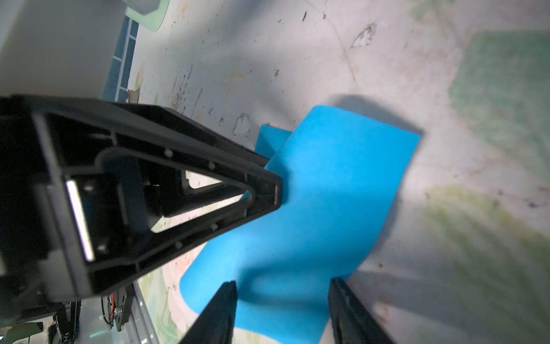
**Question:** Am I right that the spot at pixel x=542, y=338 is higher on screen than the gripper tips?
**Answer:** No

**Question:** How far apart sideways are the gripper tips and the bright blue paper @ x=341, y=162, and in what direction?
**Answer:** Right 3 centimetres

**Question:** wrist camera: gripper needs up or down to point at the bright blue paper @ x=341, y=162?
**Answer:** Up

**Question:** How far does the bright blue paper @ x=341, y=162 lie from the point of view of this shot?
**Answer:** 9 centimetres

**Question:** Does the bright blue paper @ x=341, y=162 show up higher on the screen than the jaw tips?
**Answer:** Yes

